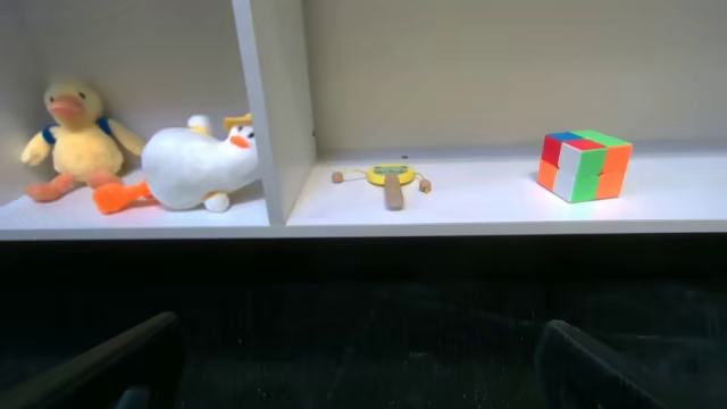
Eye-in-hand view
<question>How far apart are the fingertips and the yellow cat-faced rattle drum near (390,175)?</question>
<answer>0.284 meters</answer>
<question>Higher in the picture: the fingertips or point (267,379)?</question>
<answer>The fingertips</answer>
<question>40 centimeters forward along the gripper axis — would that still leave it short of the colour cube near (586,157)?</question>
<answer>No</answer>
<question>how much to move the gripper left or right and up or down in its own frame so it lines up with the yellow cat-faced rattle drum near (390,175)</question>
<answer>Right by 0.023 meters; down by 0.075 meters</answer>
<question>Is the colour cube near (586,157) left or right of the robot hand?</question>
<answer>Right</answer>
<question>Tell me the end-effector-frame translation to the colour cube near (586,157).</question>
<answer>Right by 0.185 meters; down by 0.036 meters; forward by 0.224 meters</answer>
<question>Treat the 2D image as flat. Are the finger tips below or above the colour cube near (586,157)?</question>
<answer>Below</answer>
